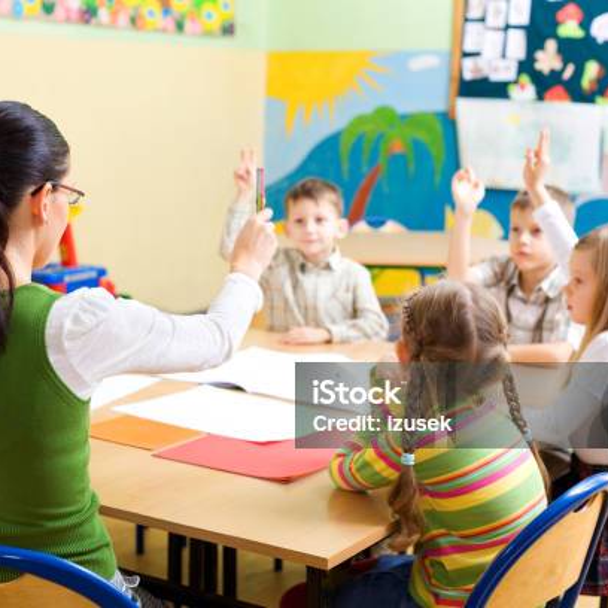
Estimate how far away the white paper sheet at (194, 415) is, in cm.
235.2
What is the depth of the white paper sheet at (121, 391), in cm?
255.7
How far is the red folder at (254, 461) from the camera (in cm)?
208.4
